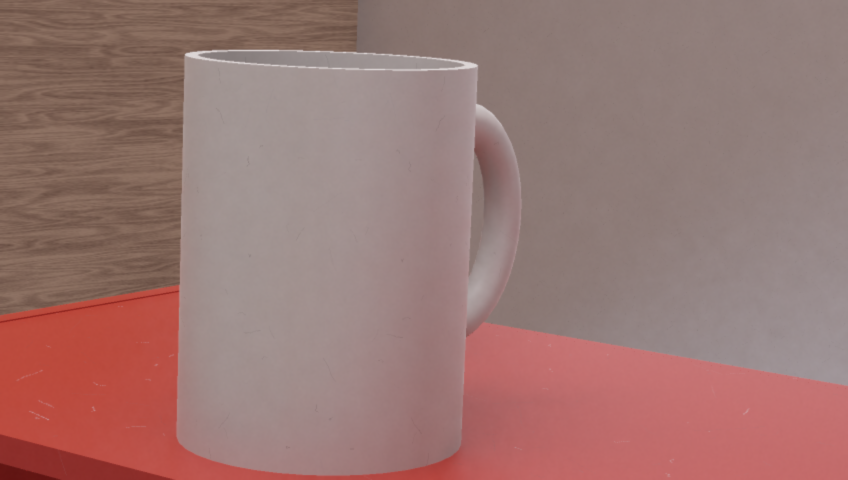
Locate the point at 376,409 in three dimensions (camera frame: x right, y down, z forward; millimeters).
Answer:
(-11, 39, 439)

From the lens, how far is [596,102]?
3.74 m

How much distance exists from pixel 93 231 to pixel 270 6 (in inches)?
24.58

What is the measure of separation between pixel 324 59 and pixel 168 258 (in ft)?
11.53

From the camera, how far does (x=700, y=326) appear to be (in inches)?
141.59

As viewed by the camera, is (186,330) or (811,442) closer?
(186,330)

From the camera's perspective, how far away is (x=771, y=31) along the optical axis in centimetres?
343.0

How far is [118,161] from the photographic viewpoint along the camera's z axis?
3.85 metres

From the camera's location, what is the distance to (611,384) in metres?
0.54

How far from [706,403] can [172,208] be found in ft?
11.44

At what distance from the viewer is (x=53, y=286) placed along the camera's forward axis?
3.79 meters

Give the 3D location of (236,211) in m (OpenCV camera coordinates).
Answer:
(-0.042, -0.006, 0.434)

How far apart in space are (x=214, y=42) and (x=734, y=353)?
4.112ft

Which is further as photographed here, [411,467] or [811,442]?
[811,442]

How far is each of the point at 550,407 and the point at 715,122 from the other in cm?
307.6

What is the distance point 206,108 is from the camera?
1.438 ft

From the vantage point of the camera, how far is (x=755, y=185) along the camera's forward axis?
348.0cm

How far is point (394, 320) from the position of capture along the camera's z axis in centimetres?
43.7

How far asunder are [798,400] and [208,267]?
0.597 feet

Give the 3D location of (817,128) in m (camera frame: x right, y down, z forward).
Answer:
(0.689, -0.195, 3.374)
